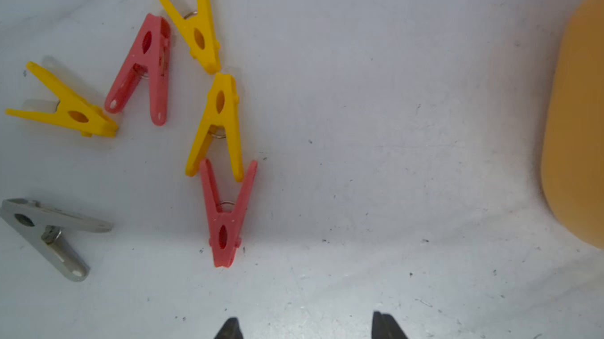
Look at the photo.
Query: Splitting the photo down the middle, which half would be wrong to throw away if the yellow clothespin seen at (x=77, y=115) is needed, right or left?
Result: left
Query: Two claims: the red clothespin seen at (x=149, y=52) is to the left of the grey clothespin seen at (x=39, y=220), or the red clothespin seen at (x=149, y=52) is to the right of the grey clothespin seen at (x=39, y=220), from the camera's view. Which direction appears in the false claim: left or right?
Result: left
Query: If y coordinates were measured upward from the bottom edge of the photo, which of the yellow clothespin seen at (x=77, y=115) or the grey clothespin seen at (x=39, y=220) would have the smaller y?
Result: the grey clothespin
Query: Suppose the red clothespin seen at (x=149, y=52) stays put and the grey clothespin seen at (x=39, y=220) gets nudged away from it. Seen from the camera, does the grey clothespin seen at (x=39, y=220) slide left or right?
Result: left
Query: Reading the photo as a north-up map, which of the red clothespin seen at (x=149, y=52) or the yellow clothespin seen at (x=77, y=115) would you reach first when walking in from its northern edge?
Result: the red clothespin
Query: Imagine arms parked at each side of the frame. Which arm, right or left, would need to stretch more to reach the shallow yellow plastic tub seen at (x=597, y=148)?
Result: left
